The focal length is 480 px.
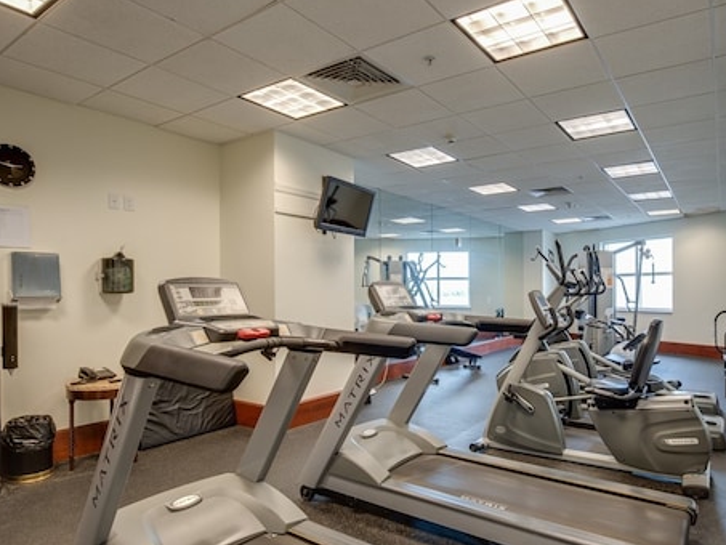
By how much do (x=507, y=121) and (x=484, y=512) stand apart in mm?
3291

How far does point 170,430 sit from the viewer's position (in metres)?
4.43

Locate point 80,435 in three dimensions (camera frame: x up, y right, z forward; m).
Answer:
(-1.33, -2.25, 4.13)

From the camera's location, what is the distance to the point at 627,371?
14.8 feet

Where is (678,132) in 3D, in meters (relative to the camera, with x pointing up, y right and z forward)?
(1.33, 3.01, 4.32)

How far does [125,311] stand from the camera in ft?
14.8

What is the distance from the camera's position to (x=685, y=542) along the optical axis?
1.99 metres

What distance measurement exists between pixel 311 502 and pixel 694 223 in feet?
31.6

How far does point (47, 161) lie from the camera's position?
4.14 meters

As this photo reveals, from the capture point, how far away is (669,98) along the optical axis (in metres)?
3.61

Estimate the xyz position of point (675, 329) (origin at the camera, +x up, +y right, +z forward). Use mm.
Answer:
(-1203, 6642, 9421)

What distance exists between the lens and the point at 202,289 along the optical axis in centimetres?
242

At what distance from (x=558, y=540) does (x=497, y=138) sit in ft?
12.3

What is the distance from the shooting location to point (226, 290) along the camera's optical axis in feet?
8.25

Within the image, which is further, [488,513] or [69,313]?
[69,313]

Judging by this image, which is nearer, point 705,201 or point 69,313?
point 69,313

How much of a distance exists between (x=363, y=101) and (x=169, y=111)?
1.66m

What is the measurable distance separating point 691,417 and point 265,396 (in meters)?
3.58

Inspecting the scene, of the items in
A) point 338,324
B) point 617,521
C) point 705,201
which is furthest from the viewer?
point 705,201

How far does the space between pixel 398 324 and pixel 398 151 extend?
9.48ft

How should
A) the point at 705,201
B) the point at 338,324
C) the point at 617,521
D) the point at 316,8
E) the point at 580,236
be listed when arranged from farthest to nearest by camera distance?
1. the point at 580,236
2. the point at 705,201
3. the point at 338,324
4. the point at 316,8
5. the point at 617,521

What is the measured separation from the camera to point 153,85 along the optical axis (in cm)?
384
